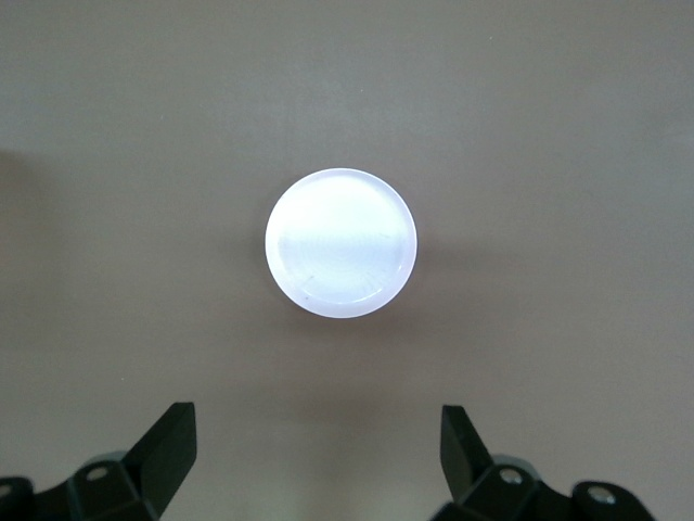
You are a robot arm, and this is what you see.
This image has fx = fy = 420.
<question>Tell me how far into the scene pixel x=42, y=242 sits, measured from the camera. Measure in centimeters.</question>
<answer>approx. 52.9 centimeters</answer>
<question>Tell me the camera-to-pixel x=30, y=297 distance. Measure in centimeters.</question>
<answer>approx. 54.1 centimeters</answer>
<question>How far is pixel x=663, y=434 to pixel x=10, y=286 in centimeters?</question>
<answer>approx. 89.3 centimeters</answer>
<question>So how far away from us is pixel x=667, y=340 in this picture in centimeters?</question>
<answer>approx. 54.9 centimeters</answer>
